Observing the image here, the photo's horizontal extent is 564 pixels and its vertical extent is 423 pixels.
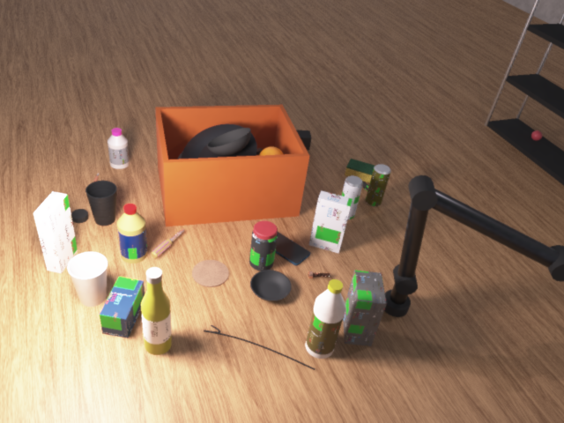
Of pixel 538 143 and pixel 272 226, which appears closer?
pixel 272 226

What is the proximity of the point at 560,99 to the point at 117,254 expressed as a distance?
1.675 meters

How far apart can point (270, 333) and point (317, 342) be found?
0.419 feet

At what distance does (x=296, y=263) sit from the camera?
1412 millimetres

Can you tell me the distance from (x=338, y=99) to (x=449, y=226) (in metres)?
0.854

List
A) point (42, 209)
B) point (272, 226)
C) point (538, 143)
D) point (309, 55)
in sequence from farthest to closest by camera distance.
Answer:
point (309, 55)
point (538, 143)
point (272, 226)
point (42, 209)

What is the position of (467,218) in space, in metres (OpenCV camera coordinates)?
(0.389, 0.014, 1.090)

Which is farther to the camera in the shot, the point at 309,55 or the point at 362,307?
the point at 309,55

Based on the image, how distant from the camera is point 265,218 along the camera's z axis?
5.096 feet

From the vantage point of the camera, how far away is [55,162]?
165.2cm

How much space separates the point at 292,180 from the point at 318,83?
0.995 meters

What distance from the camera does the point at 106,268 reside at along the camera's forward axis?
3.882 feet

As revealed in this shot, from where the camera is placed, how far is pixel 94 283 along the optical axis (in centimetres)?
117.1

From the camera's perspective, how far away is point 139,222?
1292mm

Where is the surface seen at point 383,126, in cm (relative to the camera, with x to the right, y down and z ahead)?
(41.1, -34.3, 209.4)

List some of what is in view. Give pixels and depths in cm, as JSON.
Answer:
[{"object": "bottle", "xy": [156, 315], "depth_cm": 106.0}, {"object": "can", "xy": [378, 185], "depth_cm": 161.0}, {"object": "cup", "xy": [92, 285], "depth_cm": 117.4}]

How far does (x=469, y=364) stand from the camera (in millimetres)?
1227

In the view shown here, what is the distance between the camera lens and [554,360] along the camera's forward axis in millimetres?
1265
